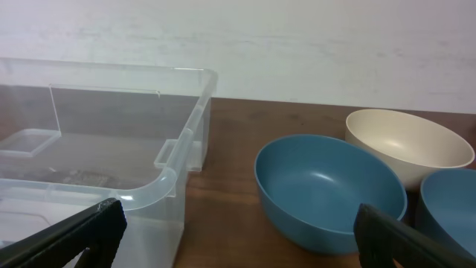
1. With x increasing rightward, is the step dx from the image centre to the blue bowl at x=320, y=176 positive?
yes
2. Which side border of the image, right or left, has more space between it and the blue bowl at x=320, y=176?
left
